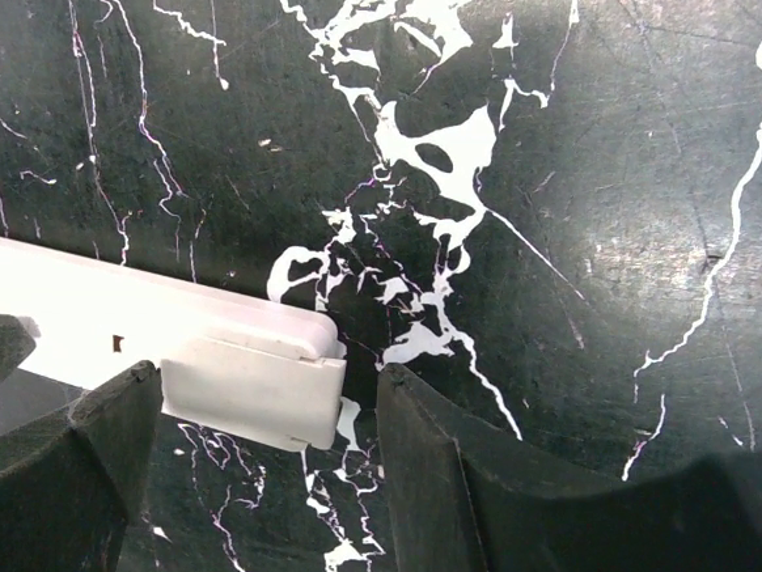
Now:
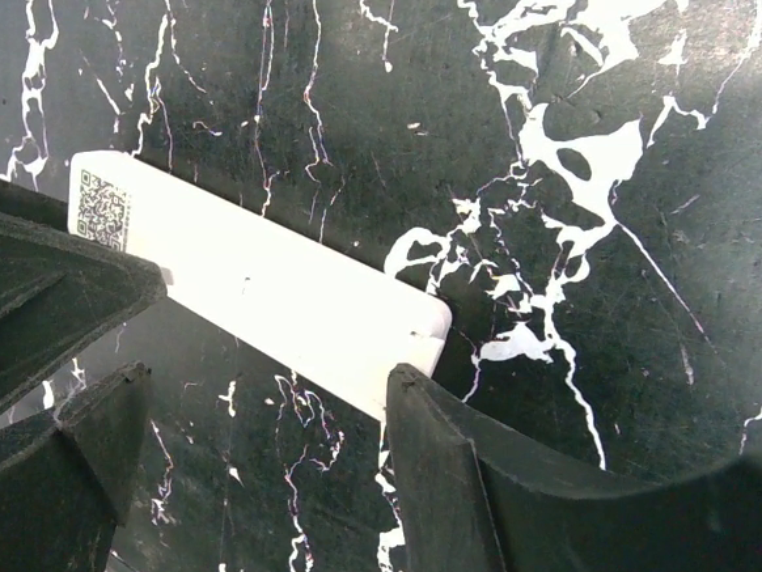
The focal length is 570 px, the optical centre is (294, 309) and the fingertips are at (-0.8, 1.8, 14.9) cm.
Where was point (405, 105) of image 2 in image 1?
[251, 122]
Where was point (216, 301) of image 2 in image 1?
[85, 362]
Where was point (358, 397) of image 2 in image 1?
[263, 432]
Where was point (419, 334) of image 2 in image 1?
[309, 358]
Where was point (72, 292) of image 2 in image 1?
out of view
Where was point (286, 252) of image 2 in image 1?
[156, 297]
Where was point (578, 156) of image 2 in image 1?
[436, 149]
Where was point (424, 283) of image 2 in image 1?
[312, 301]
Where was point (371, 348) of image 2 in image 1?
[271, 380]
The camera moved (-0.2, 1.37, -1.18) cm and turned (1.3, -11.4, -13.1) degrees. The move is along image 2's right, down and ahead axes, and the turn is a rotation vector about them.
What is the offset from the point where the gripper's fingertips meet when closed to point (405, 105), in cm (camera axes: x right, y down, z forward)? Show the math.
Match in image 1: (251, 122)
Lens distortion: small
Corrected for the turn = (251, 122) rotated by (-1.3, 11.4, 13.1) degrees = (406, 142)
Parallax in y = 142 - 105 = 37 px
Pixels from centre = 142 - 309 = -167 px
Depth = (focal length × move down - pixels from centre × move ahead) / parallax = (570 × 1.37 - (-167) × (-1.18)) / 37 = (780.9 - 197.06) / 37 = 583.84 / 37 = 15.8 cm
Right of the camera = (x - centre x) × depth / focal length = (405 - 294) × 15.8 / 570 = 3.1 cm
Down from the camera = (y - centre y) × depth / focal length = (105 - 309) × 15.8 / 570 = -5.7 cm
Offset = (right, down, depth) - fingertips = (3.1, -5.7, 15.8) - (-0.8, 1.8, 14.9) = (3.9, -7.5, 0.9) cm
If I closed now, would that point be between the fingertips? no
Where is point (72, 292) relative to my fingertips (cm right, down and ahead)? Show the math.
Match in image 1: out of view, so can't triangulate
Depth by eye ≈ 16.6 cm
Right of the camera = (x - centre x) × depth / focal length = (72 - 294) × 16.6 / 570 = -6.5 cm
Down from the camera = (y - centre y) × depth / focal length = (292 - 309) × 16.6 / 570 = -0.5 cm
Offset = (right, down, depth) - fingertips = (-6.5, -0.5, 16.6) - (-0.8, 1.8, 14.9) = (-5.7, -2.3, 1.7) cm
If I closed now, would that point be between the fingertips? no
